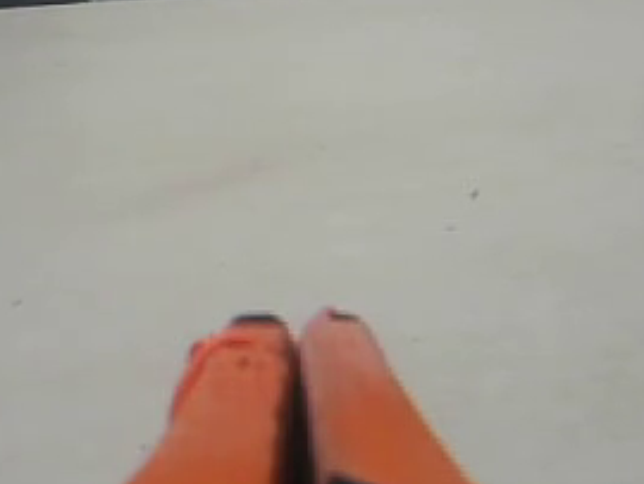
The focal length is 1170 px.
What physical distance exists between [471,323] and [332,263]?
0.207ft

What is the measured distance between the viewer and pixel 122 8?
0.680 meters

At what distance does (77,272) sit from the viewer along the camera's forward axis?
18.45 inches

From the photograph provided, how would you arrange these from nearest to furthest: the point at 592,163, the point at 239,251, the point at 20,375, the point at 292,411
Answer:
1. the point at 292,411
2. the point at 20,375
3. the point at 239,251
4. the point at 592,163

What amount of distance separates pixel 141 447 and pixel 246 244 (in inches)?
4.42

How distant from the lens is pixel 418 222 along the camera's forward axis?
48.2 cm

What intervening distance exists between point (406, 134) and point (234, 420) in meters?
0.450

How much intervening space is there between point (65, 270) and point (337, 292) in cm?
11.1

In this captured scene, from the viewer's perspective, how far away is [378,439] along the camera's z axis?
92 millimetres

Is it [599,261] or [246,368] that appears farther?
[599,261]

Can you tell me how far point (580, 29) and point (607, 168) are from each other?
13.6 centimetres

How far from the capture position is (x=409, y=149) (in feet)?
1.732

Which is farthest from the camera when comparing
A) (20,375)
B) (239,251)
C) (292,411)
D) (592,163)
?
(592,163)

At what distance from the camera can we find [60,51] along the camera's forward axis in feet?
2.092

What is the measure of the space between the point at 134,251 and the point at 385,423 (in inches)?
15.42

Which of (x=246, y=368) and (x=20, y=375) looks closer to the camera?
(x=246, y=368)

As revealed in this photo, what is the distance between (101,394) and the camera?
41.2 cm

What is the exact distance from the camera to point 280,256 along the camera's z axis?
1.537 feet

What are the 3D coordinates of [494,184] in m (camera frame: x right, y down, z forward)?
(0.073, -0.024, 0.500)

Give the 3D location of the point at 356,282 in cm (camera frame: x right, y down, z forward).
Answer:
(1.3, 1.5, 45.3)

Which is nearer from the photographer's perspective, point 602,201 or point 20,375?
point 20,375

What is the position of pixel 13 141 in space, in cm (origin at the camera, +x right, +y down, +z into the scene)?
(-14.9, -4.8, 56.0)

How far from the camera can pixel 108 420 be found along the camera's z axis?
0.401m
